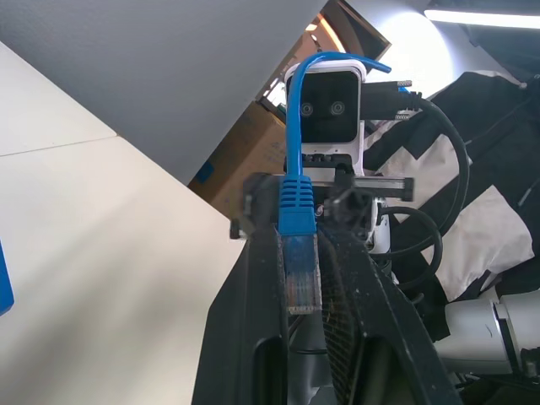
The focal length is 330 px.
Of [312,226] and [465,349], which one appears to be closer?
[312,226]

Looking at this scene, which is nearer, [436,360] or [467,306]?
[436,360]

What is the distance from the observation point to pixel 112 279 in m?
0.32

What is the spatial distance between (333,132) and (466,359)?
24.8 cm

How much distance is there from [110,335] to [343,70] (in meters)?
0.27

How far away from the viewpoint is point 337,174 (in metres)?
0.18

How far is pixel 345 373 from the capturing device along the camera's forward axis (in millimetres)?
67

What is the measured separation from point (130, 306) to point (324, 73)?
26.6 centimetres

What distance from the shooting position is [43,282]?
10.43 inches

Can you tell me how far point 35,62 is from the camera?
0.62 metres

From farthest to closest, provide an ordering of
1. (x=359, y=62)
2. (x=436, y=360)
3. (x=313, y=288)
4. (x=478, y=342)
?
(x=478, y=342)
(x=359, y=62)
(x=313, y=288)
(x=436, y=360)

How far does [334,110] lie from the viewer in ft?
0.59

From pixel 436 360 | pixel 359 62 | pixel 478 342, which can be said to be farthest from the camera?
pixel 478 342

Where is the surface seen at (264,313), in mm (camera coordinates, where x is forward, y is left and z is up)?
(62, 1, -21)

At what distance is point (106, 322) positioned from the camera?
280mm

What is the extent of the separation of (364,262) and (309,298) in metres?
0.02

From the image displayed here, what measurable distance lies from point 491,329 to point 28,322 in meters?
0.37

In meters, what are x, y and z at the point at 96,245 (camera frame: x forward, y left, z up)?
(0.337, 0.177, -0.042)

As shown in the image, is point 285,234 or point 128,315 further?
point 128,315

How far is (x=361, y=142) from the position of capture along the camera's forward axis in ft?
0.61

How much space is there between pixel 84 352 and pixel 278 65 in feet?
2.40

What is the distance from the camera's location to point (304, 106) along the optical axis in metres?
0.18

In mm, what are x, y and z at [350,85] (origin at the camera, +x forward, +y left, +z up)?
(173, -42, 62)
